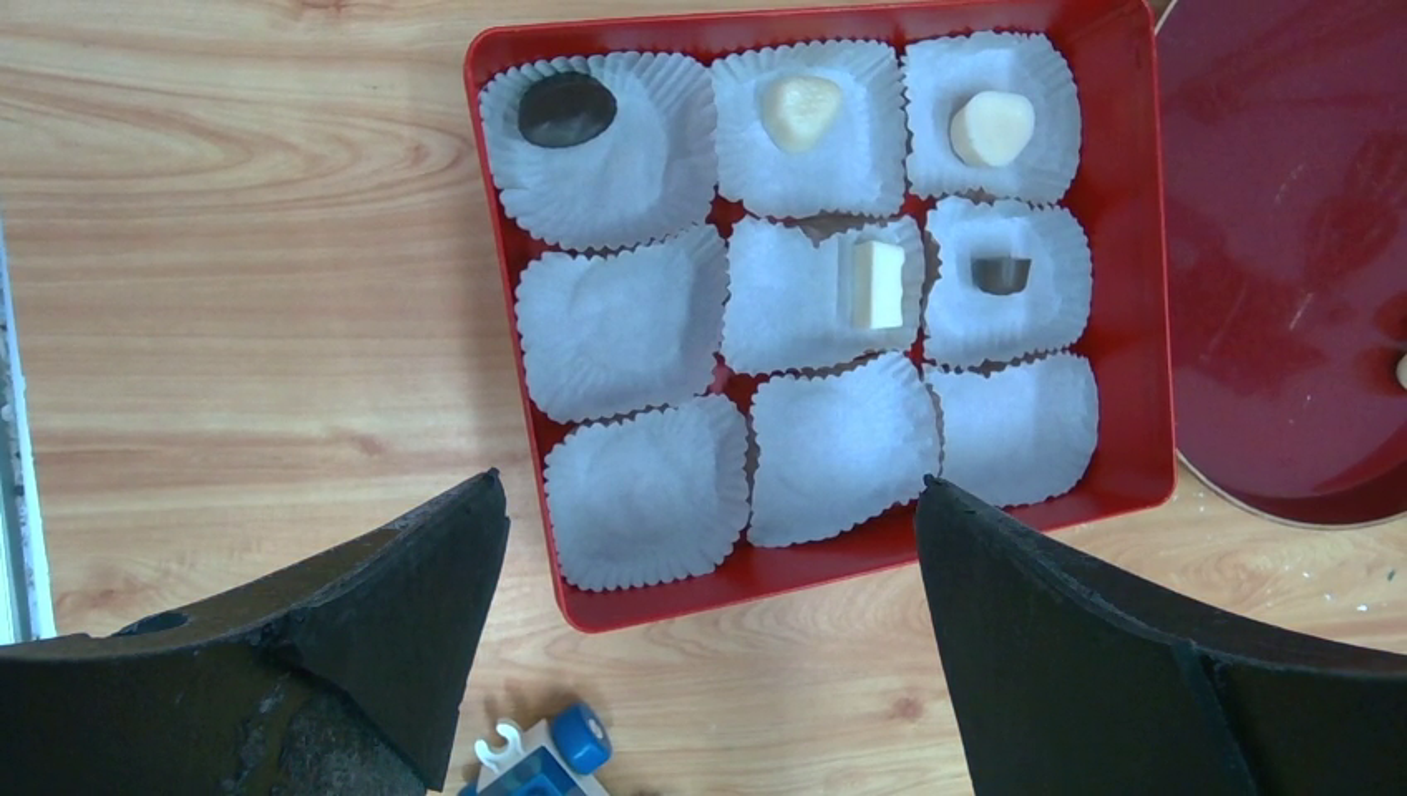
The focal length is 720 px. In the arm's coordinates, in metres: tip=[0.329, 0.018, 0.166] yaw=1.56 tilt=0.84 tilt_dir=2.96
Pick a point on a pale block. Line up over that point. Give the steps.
Pale block: at (876, 282)
Going straight down, the gripper lands at: (646, 425)
Offset right in the image ≈ 0.092 m
Offset up in the image ≈ 0.058 m
Image right, in the arm's axes = (cos(yaw), sin(yaw)) = (cos(1.56), sin(1.56)) = (0.011, 1.000)
Image up, in the arm's axes = (-sin(yaw), cos(yaw)) = (-1.000, 0.011)
Move = offset right × image right + offset up × image up = 0.092 × (0.011, 1.000) + 0.058 × (-1.000, 0.011) = (-0.057, 0.093) m
Goal = tip + move = (0.329, 0.018) + (-0.057, 0.093) = (0.272, 0.111) m
Distance to move = √((-0.057)² + 0.093²) = 0.109 m
Lined up already (within 0.02 m)? 0.109 ≥ 0.02, so no
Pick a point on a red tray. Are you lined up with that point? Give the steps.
Red tray: at (1145, 249)
Going straight down, the gripper lands at: (646, 425)
Offset right in the image ≈ 0.196 m
Offset up in the image ≈ 0.072 m
Image right, in the arm's axes = (cos(yaw), sin(yaw)) = (cos(1.56), sin(1.56)) = (0.011, 1.000)
Image up, in the arm's axes = (-sin(yaw), cos(yaw)) = (-1.000, 0.011)
Move = offset right × image right + offset up × image up = 0.196 × (0.011, 1.000) + 0.072 × (-1.000, 0.011) = (-0.070, 0.197) m
Goal = tip + move = (0.329, 0.018) + (-0.070, 0.197) = (0.259, 0.215) m
Distance to move = √((-0.070)² + 0.197²) = 0.209 m
Lined up (within 0.02 m)? 0.209 ≥ 0.02, so no
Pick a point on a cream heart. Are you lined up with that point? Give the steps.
Cream heart: at (800, 111)
Going straight down, the gripper lands at: (646, 425)
Offset right in the image ≈ 0.060 m
Offset up in the image ≈ 0.124 m
Image right, in the arm's axes = (cos(yaw), sin(yaw)) = (cos(1.56), sin(1.56)) = (0.011, 1.000)
Image up, in the arm's axes = (-sin(yaw), cos(yaw)) = (-1.000, 0.011)
Move = offset right × image right + offset up × image up = 0.060 × (0.011, 1.000) + 0.124 × (-1.000, 0.011) = (-0.123, 0.061) m
Goal = tip + move = (0.329, 0.018) + (-0.123, 0.061) = (0.206, 0.079) m
Distance to move = √((-0.123)² + 0.061²) = 0.137 m
Lined up (within 0.02 m)? 0.137 ≥ 0.02, so no
